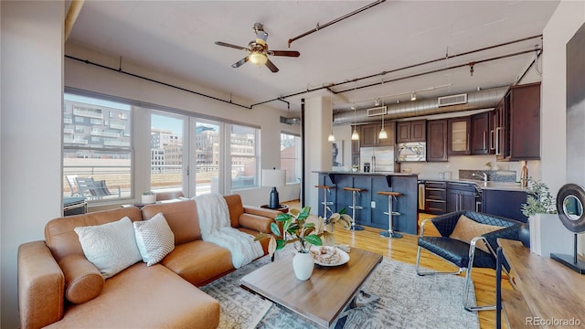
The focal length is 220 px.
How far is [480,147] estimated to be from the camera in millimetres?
5016

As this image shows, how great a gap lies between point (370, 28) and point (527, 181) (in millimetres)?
3416

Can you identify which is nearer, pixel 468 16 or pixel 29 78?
pixel 29 78

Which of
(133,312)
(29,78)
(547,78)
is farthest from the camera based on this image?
(547,78)

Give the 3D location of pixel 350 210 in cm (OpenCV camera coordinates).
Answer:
(127, 101, 480)

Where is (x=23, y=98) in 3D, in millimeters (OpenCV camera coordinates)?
(-2054, -506, 1677)

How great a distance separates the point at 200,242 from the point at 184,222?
30cm

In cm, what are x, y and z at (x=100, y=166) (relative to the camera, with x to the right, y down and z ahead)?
(-307, 4, 351)

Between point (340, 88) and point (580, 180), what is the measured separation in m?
3.94

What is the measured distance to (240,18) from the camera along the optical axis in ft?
8.21

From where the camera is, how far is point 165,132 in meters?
4.36

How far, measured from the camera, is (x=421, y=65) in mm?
3633

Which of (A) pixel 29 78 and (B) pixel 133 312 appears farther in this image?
(A) pixel 29 78

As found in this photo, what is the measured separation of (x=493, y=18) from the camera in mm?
2473

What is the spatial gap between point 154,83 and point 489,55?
5549mm

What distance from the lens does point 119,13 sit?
96.4 inches

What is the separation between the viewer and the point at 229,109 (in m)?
5.38

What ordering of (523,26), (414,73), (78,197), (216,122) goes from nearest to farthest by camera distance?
(523,26) < (78,197) < (414,73) < (216,122)

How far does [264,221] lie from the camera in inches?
108

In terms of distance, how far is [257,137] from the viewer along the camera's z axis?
6219 mm

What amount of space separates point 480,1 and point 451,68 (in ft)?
5.31

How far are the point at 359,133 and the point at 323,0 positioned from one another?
4.94 m
